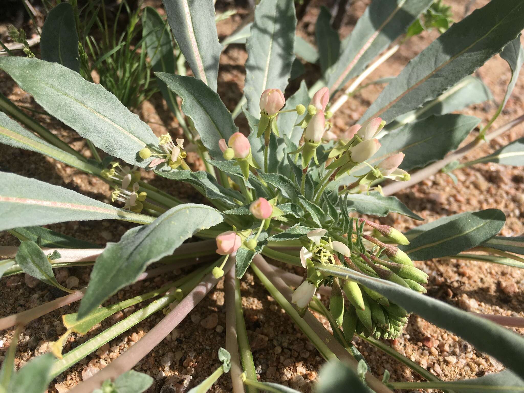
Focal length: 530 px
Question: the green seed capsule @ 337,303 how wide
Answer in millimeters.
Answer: 4 mm

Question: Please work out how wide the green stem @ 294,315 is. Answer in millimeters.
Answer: 3 mm

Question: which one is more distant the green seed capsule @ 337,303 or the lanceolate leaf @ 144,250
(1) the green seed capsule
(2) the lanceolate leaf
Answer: 1

